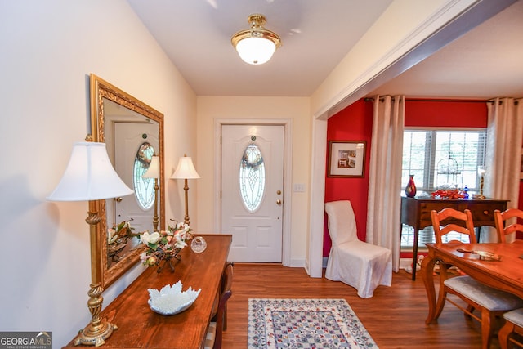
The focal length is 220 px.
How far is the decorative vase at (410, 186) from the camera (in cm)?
294.7
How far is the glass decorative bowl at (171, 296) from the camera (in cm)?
108.9
